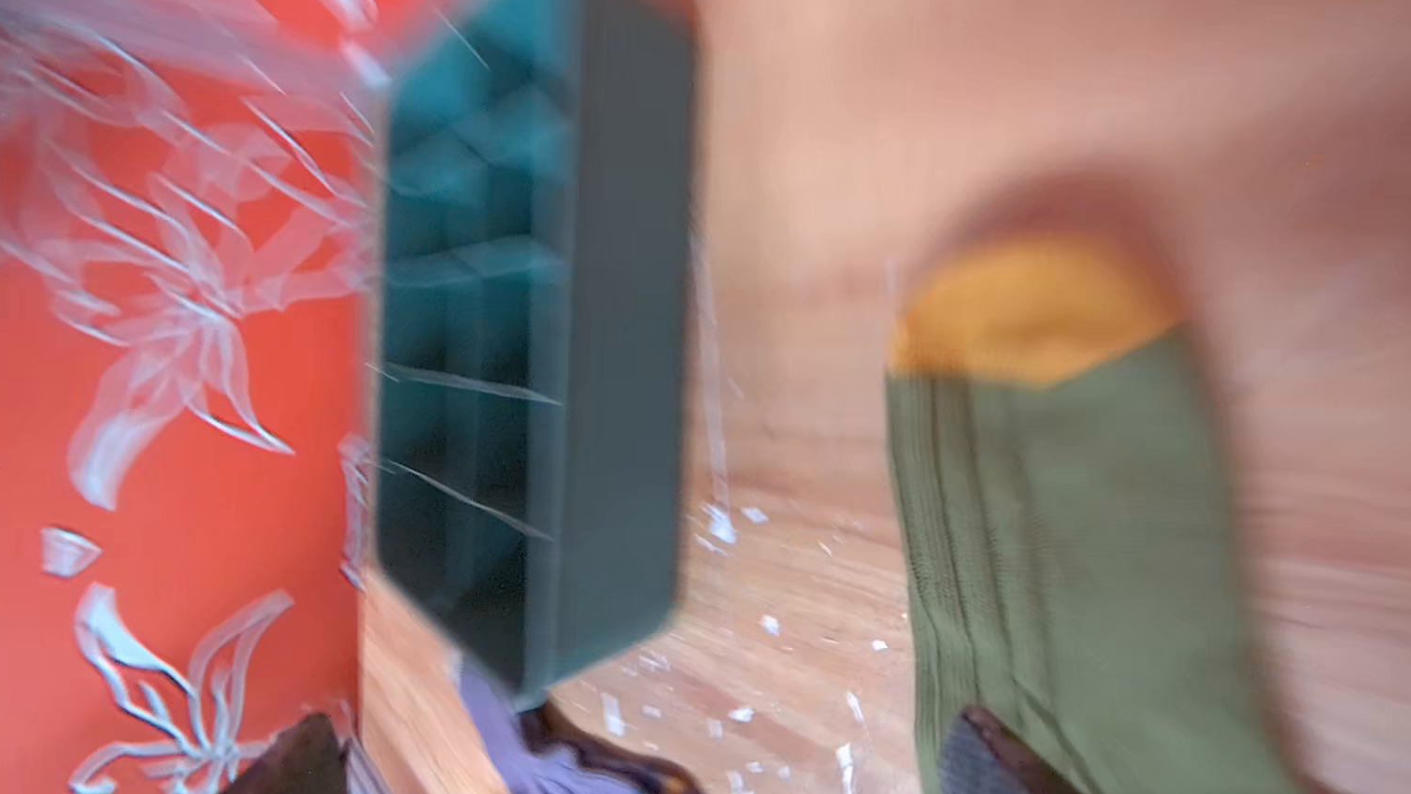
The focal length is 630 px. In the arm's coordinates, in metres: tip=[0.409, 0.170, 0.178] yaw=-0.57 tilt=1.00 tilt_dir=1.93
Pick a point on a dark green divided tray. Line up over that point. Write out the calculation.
Dark green divided tray: at (577, 562)
Spot straight below the gripper: (1036, 579)
Offset right in the picture ≈ -0.143 m
Offset up in the picture ≈ -0.007 m, ignoring height (the point only appears above the landing spot because of the viewpoint)
Picture right, in the arm's axes = (cos(yaw), sin(yaw)) = (cos(-0.57), sin(-0.57)) = (0.842, -0.540)
Picture up, in the arm's axes = (-sin(yaw), cos(yaw)) = (0.540, 0.842)
Move = offset right * picture right + offset up * picture up = -0.143 * (0.842, -0.540) + (-0.007) * (0.540, 0.842) = (-0.124, 0.071) m
New position = tip + move = (0.409, 0.170) + (-0.124, 0.071) = (0.285, 0.241) m
Length of the move = sqrt((-0.124)^2 + 0.071^2) = 0.143 m
Already lined up (within 0.02 m)? 0.143 >= 0.02, so no
